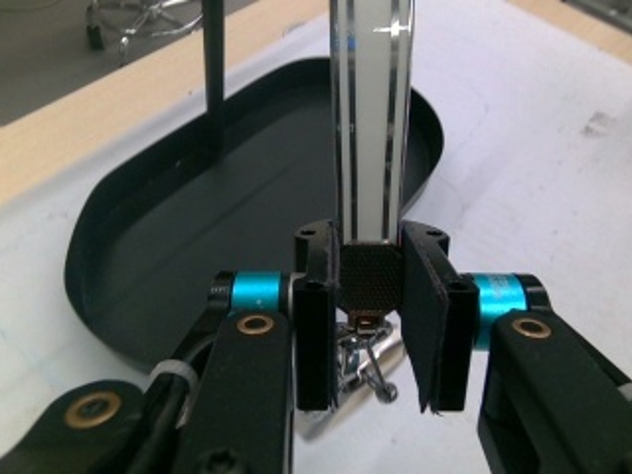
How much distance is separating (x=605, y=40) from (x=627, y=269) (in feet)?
1.210

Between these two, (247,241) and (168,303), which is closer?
(168,303)

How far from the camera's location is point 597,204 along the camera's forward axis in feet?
1.161

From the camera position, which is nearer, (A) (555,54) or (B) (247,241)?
(B) (247,241)

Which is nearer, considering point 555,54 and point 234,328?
point 234,328

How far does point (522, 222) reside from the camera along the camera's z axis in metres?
0.333

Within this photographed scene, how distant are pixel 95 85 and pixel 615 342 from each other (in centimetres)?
46.0

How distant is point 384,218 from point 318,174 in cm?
24.9

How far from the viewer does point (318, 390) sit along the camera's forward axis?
3.06 inches

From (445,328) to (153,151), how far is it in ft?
0.863

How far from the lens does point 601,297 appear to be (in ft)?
0.997

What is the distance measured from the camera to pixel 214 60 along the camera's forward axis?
0.257 m

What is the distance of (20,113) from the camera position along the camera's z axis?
1.191 meters

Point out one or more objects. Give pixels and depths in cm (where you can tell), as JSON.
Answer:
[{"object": "metal clip", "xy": [366, 360]}, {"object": "strap", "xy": [372, 119], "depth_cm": 7.9}]

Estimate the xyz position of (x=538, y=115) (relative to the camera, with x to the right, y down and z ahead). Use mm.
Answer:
(215, -118, 408)

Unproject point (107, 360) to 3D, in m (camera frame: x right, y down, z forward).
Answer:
(-0.116, 0.069, 0.240)

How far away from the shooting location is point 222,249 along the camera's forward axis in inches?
11.22

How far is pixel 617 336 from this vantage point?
0.288 metres
